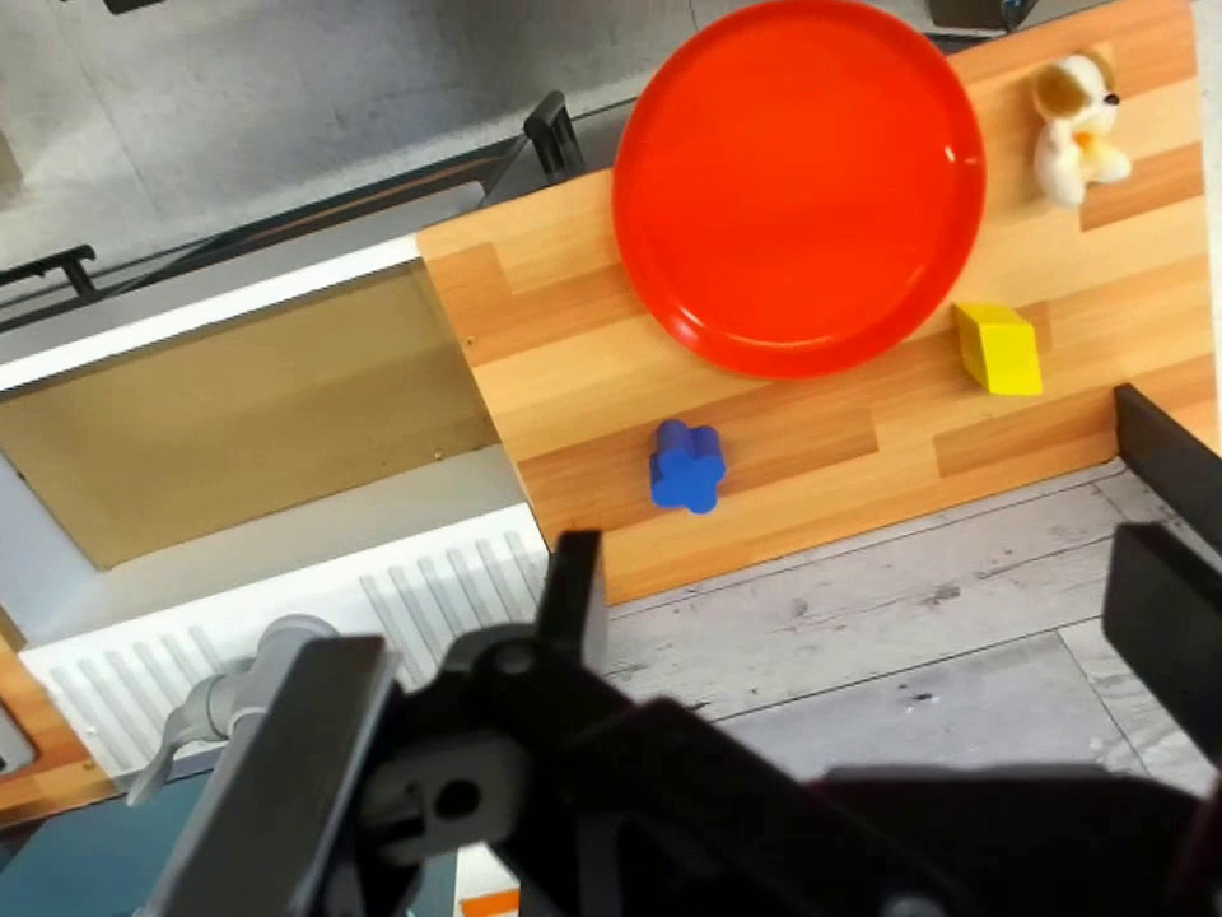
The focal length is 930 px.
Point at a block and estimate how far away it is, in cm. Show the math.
Position in the image: (993, 333)
Endpoints: (961, 354), (1036, 342)
Apparent size = √((1036 − 961)² + (354 − 342)²) = 76 px
Physical size ≈ 3.6 cm
Distance = focal length × physical size / apparent size = 930 × 3.6 / 76 = 44.1 cm
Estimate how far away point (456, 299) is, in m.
0.486
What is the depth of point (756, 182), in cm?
45.7
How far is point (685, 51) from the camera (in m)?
0.434
